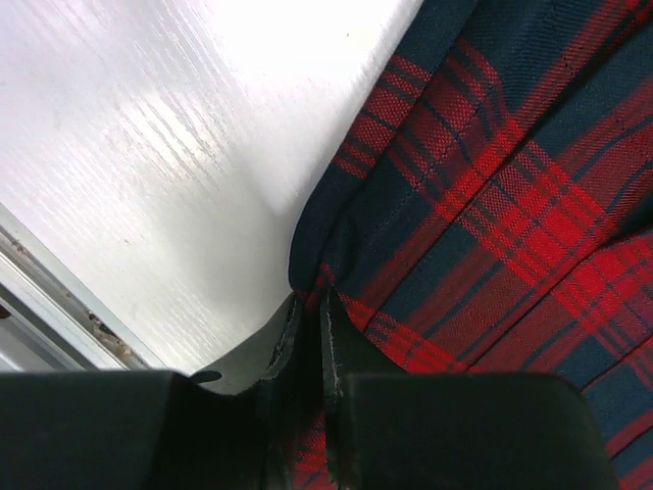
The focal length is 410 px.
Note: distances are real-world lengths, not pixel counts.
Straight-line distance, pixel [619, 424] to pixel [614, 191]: 0.121m.
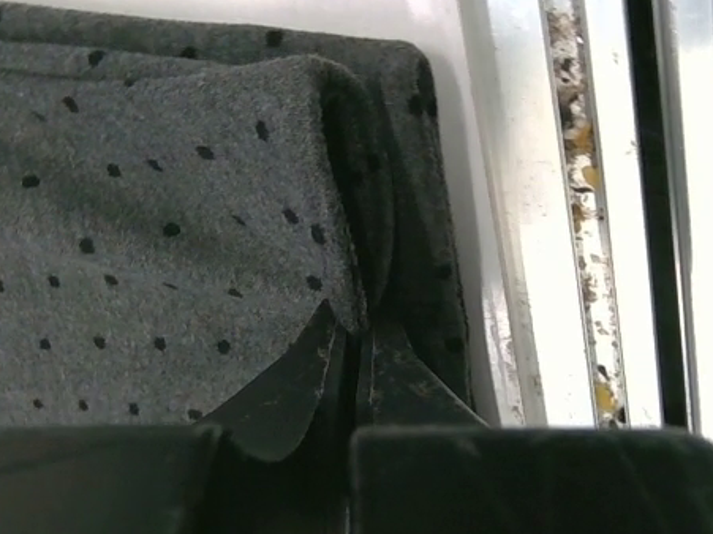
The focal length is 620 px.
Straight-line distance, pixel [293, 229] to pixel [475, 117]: 0.051m.
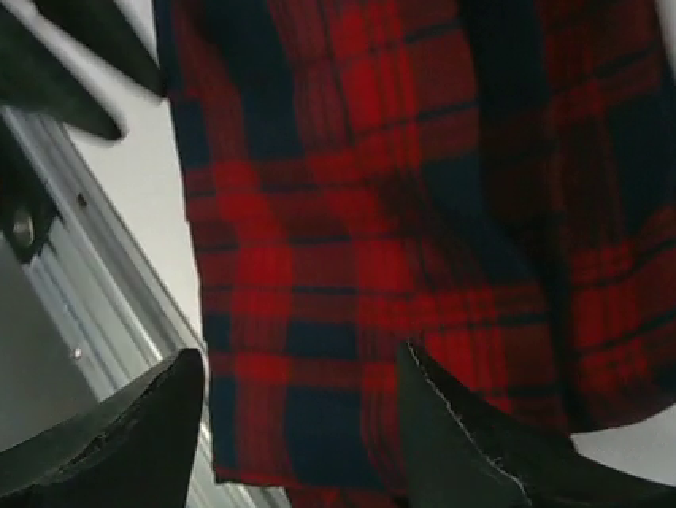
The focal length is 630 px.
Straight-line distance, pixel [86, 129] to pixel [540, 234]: 0.144m.
